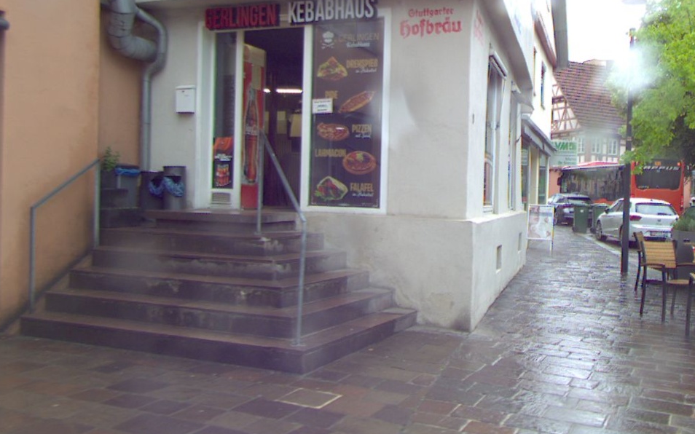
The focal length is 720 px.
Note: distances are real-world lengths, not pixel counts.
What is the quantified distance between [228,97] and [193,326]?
3399mm

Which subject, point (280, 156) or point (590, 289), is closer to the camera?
point (590, 289)

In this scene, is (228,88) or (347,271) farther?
(228,88)

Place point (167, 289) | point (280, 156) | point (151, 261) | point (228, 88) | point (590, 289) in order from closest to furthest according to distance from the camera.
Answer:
1. point (167, 289)
2. point (151, 261)
3. point (228, 88)
4. point (590, 289)
5. point (280, 156)

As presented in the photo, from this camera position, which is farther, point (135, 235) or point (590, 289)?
point (590, 289)

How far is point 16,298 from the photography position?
7.21m

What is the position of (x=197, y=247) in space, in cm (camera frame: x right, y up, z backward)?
(-146, -29, -729)

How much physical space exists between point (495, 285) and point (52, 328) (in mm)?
5532

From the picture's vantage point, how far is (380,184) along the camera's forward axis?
7.71m

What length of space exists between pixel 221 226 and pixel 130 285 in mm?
1098

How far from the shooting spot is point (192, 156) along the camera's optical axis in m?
8.79

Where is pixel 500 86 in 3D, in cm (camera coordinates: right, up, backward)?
(225, 184, -1034)

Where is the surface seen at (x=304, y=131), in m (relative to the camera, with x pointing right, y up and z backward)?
(-0.46, 0.92, -8.11)

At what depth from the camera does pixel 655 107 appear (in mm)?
10849

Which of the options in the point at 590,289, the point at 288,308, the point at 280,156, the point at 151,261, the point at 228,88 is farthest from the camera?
the point at 280,156

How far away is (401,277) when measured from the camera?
756 cm

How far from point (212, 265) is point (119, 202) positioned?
2.07 meters

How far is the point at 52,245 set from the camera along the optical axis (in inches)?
298

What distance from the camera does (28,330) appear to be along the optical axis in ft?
22.3

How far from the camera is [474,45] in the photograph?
25.3ft

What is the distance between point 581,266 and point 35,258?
31.2 ft

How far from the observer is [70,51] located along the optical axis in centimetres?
762

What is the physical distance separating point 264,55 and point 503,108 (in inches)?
148
